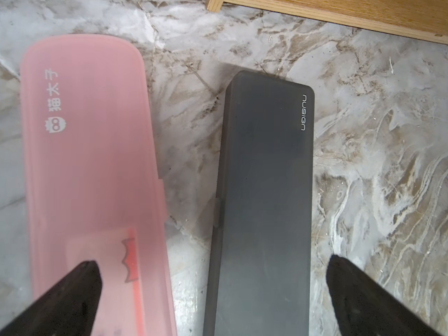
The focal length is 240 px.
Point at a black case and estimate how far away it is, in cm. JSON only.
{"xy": [261, 242], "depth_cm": 15.9}
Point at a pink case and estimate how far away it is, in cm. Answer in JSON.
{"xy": [95, 192], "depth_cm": 14.2}
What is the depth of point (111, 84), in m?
0.154
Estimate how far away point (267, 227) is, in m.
0.161
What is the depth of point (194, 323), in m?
0.164
